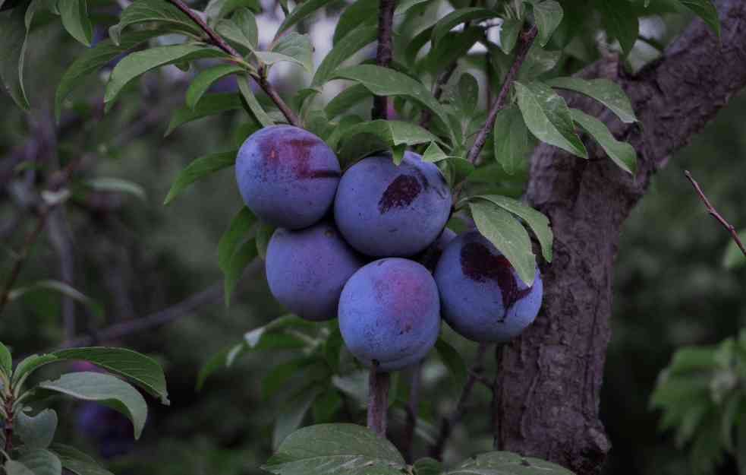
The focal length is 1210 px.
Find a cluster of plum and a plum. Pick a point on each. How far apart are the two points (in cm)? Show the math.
Cluster of plum: pixel (376, 248), depth ≈ 56.4 cm
Plum: pixel (391, 205), depth ≈ 55.0 cm
Difference across the image ≈ 2.1 cm
Depth difference = 56.4 - 55.0 = 1.4 cm
Straight-line distance = √(difference across the image² + depth difference²) = √(2.1² + 1.4²) = 2.5 cm
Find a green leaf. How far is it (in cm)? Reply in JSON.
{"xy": [152, 61], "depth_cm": 53.9}
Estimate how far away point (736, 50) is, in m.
0.677
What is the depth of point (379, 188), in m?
0.552
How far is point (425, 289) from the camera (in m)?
0.554
